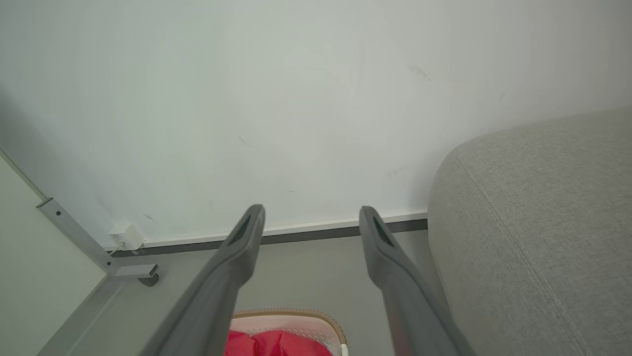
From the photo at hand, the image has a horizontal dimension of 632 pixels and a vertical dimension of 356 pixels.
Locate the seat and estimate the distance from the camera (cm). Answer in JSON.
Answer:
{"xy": [538, 223], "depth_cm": 23.8}

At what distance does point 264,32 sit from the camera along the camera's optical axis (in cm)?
47.0

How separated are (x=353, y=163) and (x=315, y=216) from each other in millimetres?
215

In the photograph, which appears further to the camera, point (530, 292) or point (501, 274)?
point (501, 274)

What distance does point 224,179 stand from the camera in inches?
27.65

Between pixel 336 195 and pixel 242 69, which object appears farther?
pixel 336 195

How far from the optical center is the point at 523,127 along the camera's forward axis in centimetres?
36.9

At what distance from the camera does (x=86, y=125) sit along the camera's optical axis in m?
0.657

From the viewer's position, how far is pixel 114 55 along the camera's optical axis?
53.2cm

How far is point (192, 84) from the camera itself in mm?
551

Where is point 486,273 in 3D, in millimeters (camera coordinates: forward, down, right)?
(263, 86, 192)

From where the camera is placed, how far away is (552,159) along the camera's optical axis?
28.2cm

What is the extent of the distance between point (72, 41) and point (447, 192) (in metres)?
0.860

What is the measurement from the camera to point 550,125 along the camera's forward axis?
34.3 cm

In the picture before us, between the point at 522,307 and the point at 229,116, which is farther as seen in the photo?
the point at 229,116

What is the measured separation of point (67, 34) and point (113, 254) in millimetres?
824

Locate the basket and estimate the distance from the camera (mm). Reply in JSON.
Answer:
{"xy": [291, 322], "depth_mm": 452}

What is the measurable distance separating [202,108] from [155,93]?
0.391ft

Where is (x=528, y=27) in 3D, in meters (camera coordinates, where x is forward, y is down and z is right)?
(0.404, -0.301, 0.383)
